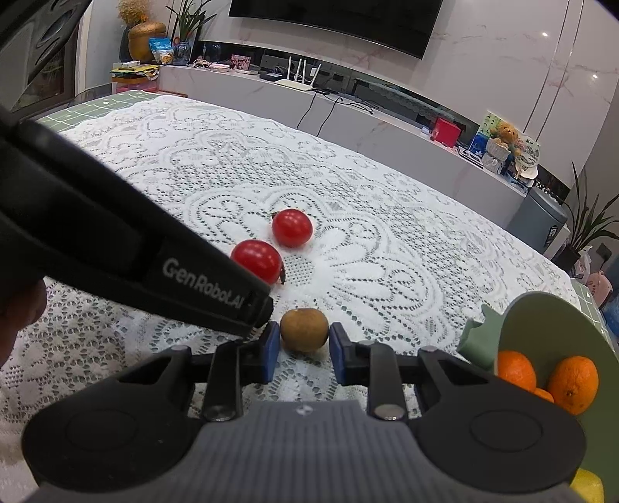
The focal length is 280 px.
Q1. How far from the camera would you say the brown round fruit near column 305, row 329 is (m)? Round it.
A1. 0.14 m

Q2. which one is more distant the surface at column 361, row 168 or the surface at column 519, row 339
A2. the surface at column 361, row 168

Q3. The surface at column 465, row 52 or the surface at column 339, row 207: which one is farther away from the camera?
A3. the surface at column 465, row 52

